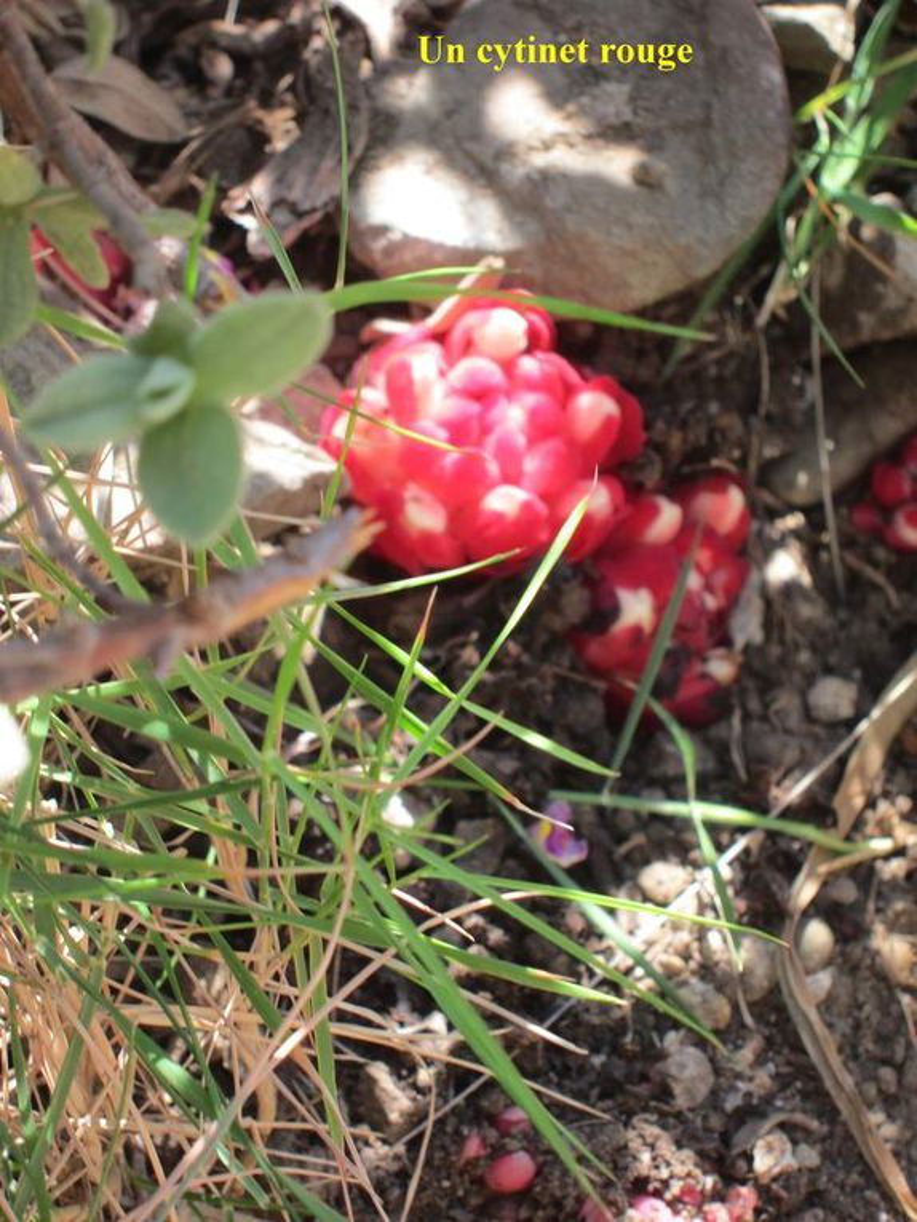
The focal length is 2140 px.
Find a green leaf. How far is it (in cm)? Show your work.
Position in the image: (259, 344)
Opposite edges: (198, 376), (329, 310)
Size in the image = sqrt((329 - 198)^2 + (376 - 310)^2) = 147 px
Physical size: about 2.0 cm
Distance = focal length * physical size / size in the image = 2140 * 2.0 / 147 = 29.1 cm
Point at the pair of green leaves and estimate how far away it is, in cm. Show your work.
Position in the image: (184, 401)
Opposite edges: (66, 449), (325, 305)
Size in the image = sqrt((325 - 66)^2 + (449 - 305)^2) = 296 px
Physical size: about 4.0 cm
Distance = focal length * physical size / size in the image = 2140 * 4.0 / 296 = 28.9 cm
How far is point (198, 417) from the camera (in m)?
0.296
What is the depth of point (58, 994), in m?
0.434
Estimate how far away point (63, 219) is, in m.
0.343
